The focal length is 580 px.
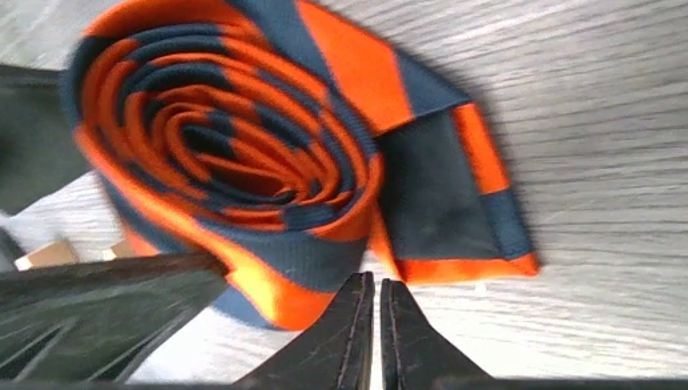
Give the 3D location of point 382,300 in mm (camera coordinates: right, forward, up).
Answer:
(9, 138, -26)

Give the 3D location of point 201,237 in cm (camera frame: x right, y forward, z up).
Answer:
(-3.5, 14.5, -1.1)

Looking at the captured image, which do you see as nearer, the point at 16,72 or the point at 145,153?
the point at 145,153

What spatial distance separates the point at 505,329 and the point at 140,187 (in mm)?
108

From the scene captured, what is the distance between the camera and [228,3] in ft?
0.54

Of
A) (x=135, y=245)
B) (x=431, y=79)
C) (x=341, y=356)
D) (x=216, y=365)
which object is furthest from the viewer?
(x=216, y=365)

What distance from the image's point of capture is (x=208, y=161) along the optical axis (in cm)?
16.4

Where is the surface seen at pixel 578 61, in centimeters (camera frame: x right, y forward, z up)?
(4.9, 11.8, 2.8)

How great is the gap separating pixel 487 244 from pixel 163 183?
0.09 m

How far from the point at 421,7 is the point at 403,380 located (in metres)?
0.09

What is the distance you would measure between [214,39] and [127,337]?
0.08 metres

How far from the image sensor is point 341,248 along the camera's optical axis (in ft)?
0.49

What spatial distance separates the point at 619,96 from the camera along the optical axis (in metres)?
0.12

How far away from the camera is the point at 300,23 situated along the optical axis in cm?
16.1

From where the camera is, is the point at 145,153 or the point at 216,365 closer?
the point at 145,153

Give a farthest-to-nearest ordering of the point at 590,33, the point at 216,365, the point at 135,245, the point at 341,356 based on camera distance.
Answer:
1. the point at 216,365
2. the point at 135,245
3. the point at 590,33
4. the point at 341,356

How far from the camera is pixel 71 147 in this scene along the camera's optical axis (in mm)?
204

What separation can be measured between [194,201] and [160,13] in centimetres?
5.8

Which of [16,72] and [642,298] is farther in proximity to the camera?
[16,72]

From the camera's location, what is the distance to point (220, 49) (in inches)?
6.61

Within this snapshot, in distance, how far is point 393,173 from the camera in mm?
163

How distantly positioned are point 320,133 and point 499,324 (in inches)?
3.02

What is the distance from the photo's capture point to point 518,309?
0.16 meters
